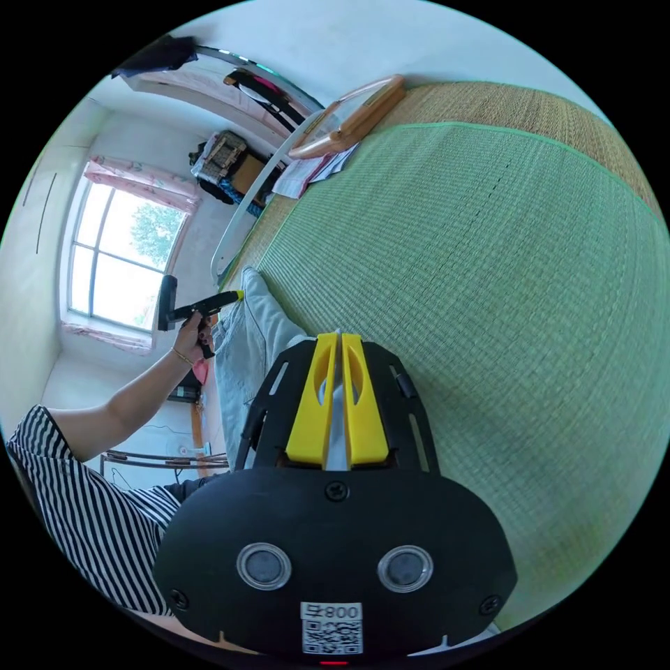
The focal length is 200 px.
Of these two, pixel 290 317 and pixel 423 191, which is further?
pixel 290 317

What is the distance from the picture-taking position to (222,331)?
58.5 centimetres

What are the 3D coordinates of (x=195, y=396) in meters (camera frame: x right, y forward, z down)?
(-3.200, 3.565, 1.229)

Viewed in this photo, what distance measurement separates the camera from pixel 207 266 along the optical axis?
2969 millimetres

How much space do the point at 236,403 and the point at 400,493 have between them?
0.486 metres

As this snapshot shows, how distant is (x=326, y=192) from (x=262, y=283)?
31.1 cm

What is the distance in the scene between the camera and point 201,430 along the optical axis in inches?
126.68

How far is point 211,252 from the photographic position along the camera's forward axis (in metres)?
2.848

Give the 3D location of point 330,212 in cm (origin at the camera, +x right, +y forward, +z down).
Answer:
(-2.3, 41.6, -30.8)

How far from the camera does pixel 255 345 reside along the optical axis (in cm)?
40.1

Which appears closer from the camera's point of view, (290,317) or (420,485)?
(420,485)

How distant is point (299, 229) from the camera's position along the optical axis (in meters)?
0.500

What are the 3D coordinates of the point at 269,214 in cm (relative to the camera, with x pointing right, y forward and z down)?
(-31.4, 73.5, -55.7)

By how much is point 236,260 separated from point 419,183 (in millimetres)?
891

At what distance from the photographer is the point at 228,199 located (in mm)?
2199

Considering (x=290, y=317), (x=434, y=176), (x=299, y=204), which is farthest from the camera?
(x=299, y=204)

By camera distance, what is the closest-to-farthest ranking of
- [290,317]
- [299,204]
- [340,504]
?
[340,504] → [290,317] → [299,204]

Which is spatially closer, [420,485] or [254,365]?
[420,485]

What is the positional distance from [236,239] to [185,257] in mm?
988

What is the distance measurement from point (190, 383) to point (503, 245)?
16.395 feet

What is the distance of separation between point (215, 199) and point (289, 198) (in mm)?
2989

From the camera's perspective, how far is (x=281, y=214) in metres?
0.634
